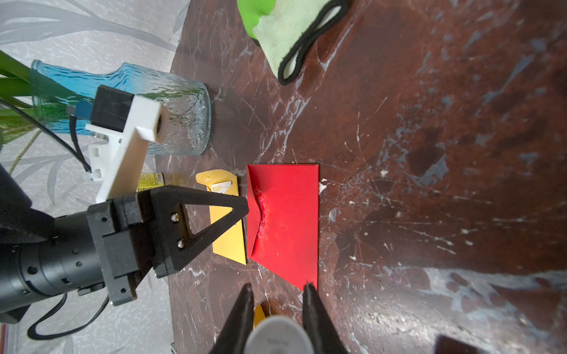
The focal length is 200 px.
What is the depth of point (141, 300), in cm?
65.3
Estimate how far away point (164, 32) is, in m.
0.467
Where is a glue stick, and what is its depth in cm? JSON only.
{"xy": [277, 335], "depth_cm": 6.4}
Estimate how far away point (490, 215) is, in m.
0.093
